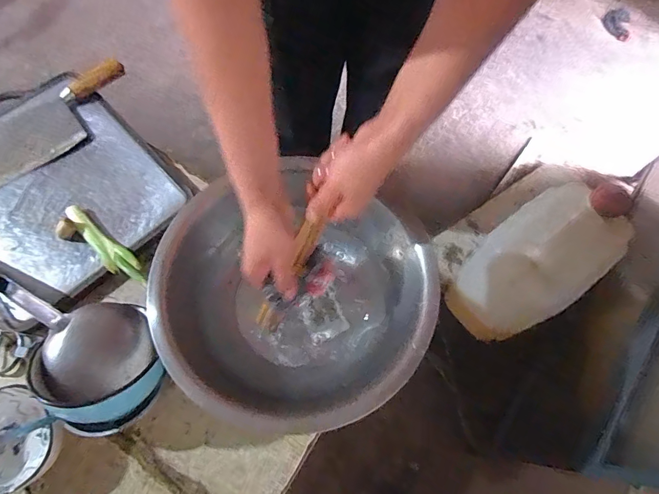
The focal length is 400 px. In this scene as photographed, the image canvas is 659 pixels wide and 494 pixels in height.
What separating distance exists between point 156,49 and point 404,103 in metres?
1.414

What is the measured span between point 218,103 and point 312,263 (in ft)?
0.629

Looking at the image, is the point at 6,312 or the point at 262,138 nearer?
the point at 262,138

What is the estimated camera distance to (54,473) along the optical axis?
17.66 inches

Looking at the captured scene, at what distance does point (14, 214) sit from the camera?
1.846 feet

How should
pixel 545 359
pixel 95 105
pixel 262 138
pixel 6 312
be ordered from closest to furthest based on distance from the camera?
pixel 262 138 → pixel 6 312 → pixel 95 105 → pixel 545 359

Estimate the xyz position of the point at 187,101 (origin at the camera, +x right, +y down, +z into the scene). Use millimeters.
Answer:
(-477, -486, 1308)

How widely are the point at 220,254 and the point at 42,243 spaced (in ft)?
0.895

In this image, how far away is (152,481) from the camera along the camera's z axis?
45.4 centimetres

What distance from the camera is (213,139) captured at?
119.5cm

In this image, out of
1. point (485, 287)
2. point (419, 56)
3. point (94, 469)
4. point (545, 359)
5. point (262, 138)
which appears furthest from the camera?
point (545, 359)

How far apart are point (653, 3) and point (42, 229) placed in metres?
1.955

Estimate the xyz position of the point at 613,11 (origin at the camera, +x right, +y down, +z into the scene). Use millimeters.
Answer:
(1003, -837, 1481)

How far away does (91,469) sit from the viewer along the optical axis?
1.493 feet

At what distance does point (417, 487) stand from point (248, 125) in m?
0.870

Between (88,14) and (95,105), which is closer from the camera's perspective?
(95,105)

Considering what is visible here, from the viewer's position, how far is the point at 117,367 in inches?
16.92

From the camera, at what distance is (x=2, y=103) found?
0.637 metres

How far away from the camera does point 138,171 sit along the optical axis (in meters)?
0.613

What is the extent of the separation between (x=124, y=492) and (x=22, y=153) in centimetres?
51.6

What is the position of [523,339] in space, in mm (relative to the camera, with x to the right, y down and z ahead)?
(466, 225, 997)

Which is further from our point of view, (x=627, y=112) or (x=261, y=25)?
(x=627, y=112)

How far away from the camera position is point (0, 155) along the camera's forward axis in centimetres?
59.2
